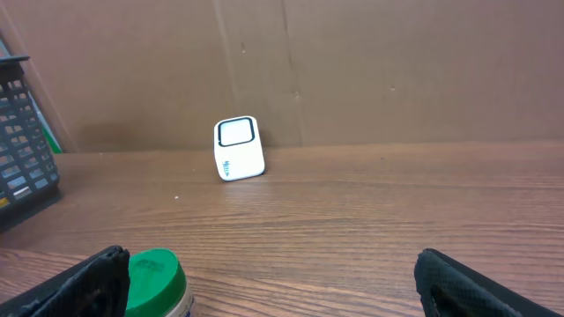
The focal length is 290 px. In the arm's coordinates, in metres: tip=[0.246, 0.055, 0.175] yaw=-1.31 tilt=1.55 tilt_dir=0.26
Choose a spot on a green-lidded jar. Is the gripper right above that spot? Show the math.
Green-lidded jar: at (161, 298)
Spot straight below the gripper: below the picture
Offset right in the picture ≈ -0.111 m
Offset up in the picture ≈ 0.082 m
Picture right, in the arm's axes = (cos(yaw), sin(yaw)) = (cos(-1.31), sin(-1.31)) = (0.258, -0.966)
Picture up, in the arm's axes = (-sin(yaw), cos(yaw)) = (0.966, 0.258)
Move = offset right × picture right + offset up × picture up = -0.111 × (0.258, -0.966) + 0.082 × (0.966, 0.258) = (0.051, 0.128) m
Goal = tip + move = (0.246, 0.055) + (0.051, 0.128) = (0.297, 0.183) m
Length of the move = √(0.051² + 0.128²) = 0.138 m
Lined up (within 0.02 m)? 0.138 ≥ 0.02, so no
